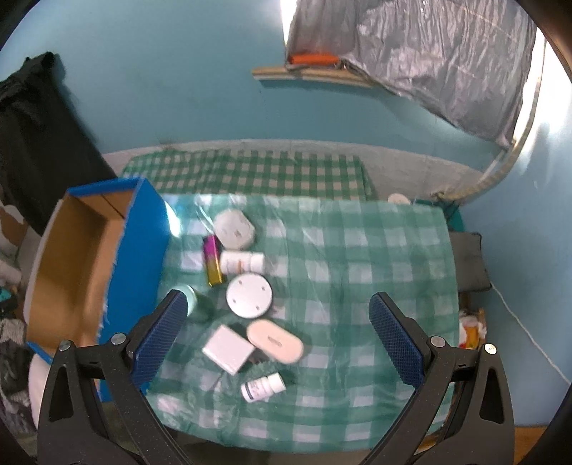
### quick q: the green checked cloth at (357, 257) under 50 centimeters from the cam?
yes

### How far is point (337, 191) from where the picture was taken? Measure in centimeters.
I'd say 78.3 centimeters.

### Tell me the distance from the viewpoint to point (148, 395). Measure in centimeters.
Approximately 22.0 centimeters.

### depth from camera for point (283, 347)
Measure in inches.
Estimated at 9.4 inches.

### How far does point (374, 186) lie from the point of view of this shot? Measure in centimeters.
101.5 centimeters, roughly.

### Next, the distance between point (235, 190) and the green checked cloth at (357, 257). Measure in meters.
About 0.602 meters.

